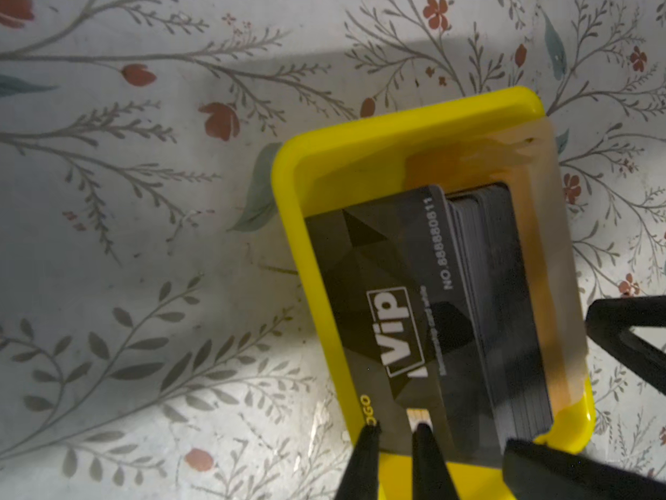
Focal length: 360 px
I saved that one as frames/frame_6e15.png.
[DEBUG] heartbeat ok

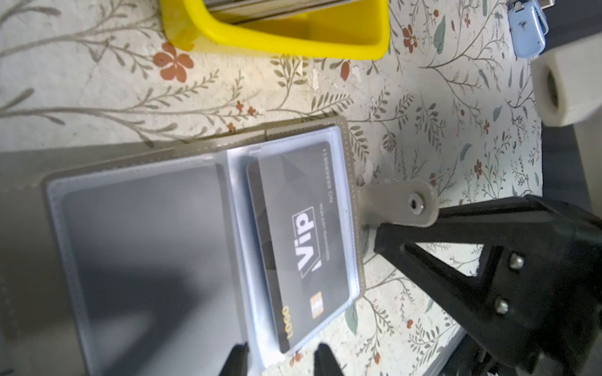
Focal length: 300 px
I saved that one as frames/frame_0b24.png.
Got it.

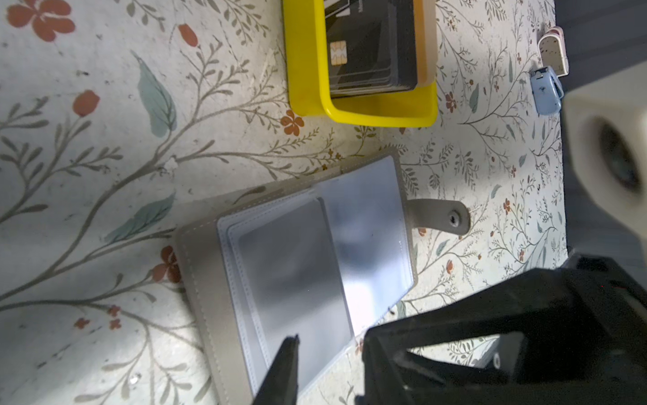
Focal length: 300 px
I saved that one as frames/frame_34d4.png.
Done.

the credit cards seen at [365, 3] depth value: 6 inches
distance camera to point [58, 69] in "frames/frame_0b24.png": 4 inches
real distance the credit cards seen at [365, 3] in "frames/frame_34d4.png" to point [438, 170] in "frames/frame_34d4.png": 6 inches
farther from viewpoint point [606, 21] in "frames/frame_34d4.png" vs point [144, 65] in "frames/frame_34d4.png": point [606, 21] in "frames/frame_34d4.png"
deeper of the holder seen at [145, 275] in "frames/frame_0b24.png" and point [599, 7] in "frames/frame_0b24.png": point [599, 7] in "frames/frame_0b24.png"
